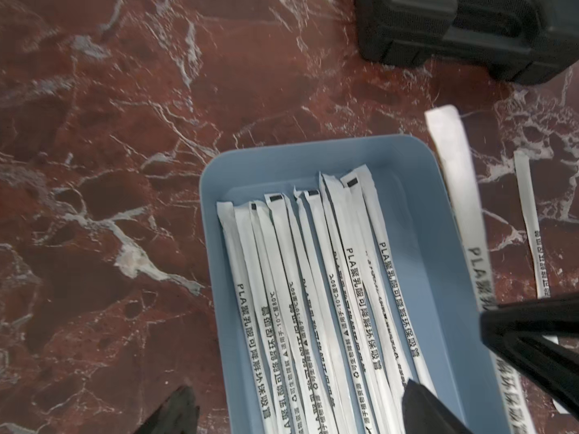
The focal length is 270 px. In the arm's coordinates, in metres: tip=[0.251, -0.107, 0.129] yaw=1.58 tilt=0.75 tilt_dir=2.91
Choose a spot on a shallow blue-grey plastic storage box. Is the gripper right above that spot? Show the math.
Shallow blue-grey plastic storage box: pixel (248, 173)
Where the gripper would land: (267, 355)
Error right in the image ≈ -0.019 m
Error up in the image ≈ 0.127 m
Image right, in the arm's axes = (cos(yaw), sin(yaw)) = (cos(1.58), sin(1.58)) = (-0.009, 1.000)
Image up, in the arm's axes = (-sin(yaw), cos(yaw)) = (-1.000, -0.009)
Move = error right × image right + error up × image up = -0.019 × (-0.009, 1.000) + 0.127 × (-1.000, -0.009) = (-0.127, -0.020) m
Goal = tip + move = (0.251, -0.107) + (-0.127, -0.020) = (0.124, -0.127) m
Distance to move = √((-0.127)² + (-0.020)²) = 0.129 m
Lined up (within 0.02 m)? 0.129 ≥ 0.02, so no
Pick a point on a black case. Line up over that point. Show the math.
Black case: pixel (526, 37)
Where the gripper would land: (267, 355)
Error right in the image ≈ 0.242 m
Error up in the image ≈ 0.273 m
Image right, in the arm's axes = (cos(yaw), sin(yaw)) = (cos(1.58), sin(1.58)) = (-0.009, 1.000)
Image up, in the arm's axes = (-sin(yaw), cos(yaw)) = (-1.000, -0.009)
Move = error right × image right + error up × image up = 0.242 × (-0.009, 1.000) + 0.273 × (-1.000, -0.009) = (-0.275, 0.240) m
Goal = tip + move = (0.251, -0.107) + (-0.275, 0.240) = (-0.024, 0.133) m
Distance to move = √((-0.275)² + 0.240²) = 0.365 m
Lined up before the move (within 0.02 m)? 0.365 ≥ 0.02, so no
